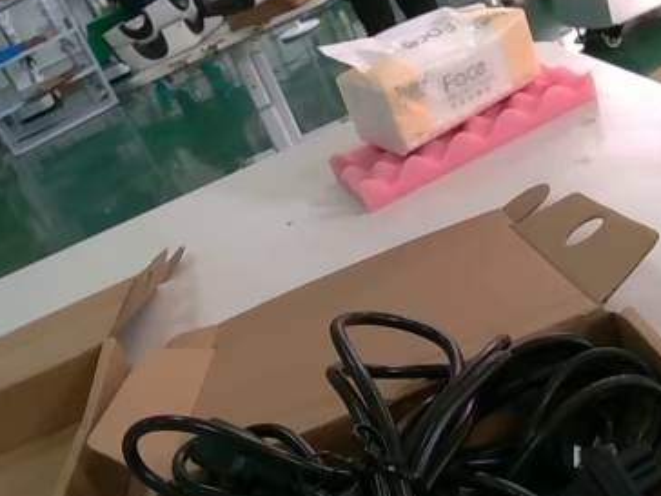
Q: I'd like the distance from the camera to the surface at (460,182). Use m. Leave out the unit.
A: 0.585
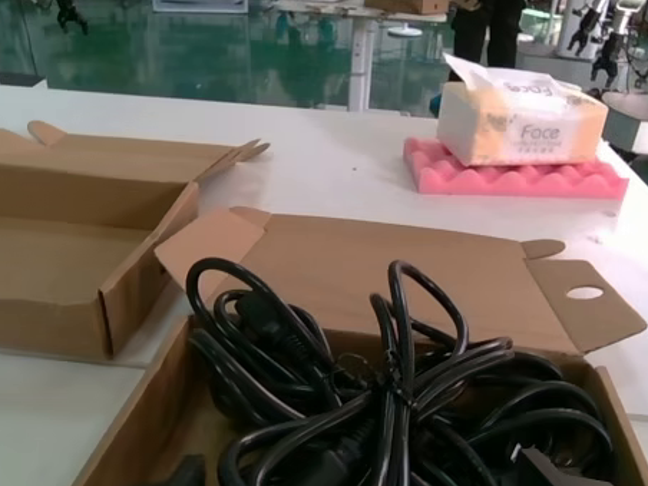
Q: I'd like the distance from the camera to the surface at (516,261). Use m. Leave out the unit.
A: 0.456
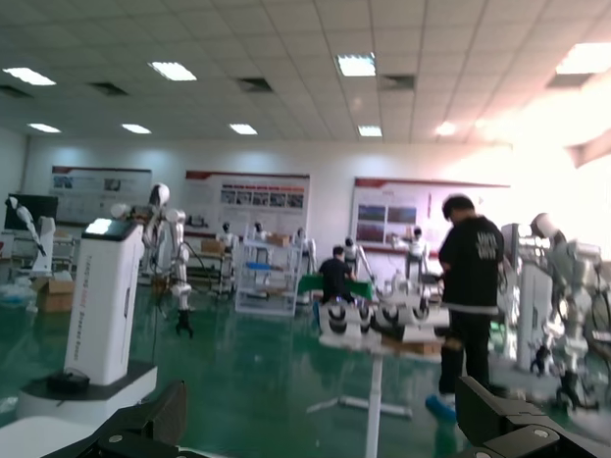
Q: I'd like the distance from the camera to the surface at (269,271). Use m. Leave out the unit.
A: 5.789
